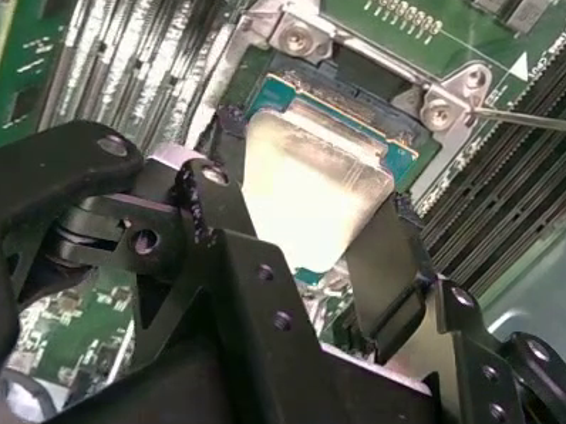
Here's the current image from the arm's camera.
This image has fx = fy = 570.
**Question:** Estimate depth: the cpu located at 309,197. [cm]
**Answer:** 14.9 centimetres

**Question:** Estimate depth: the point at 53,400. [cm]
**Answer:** 22.8 centimetres

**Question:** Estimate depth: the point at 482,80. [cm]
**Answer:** 15.9 centimetres

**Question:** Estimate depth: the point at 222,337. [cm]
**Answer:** 7.8 centimetres

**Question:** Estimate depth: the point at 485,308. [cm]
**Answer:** 21.0 centimetres

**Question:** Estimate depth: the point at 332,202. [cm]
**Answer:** 15.0 centimetres

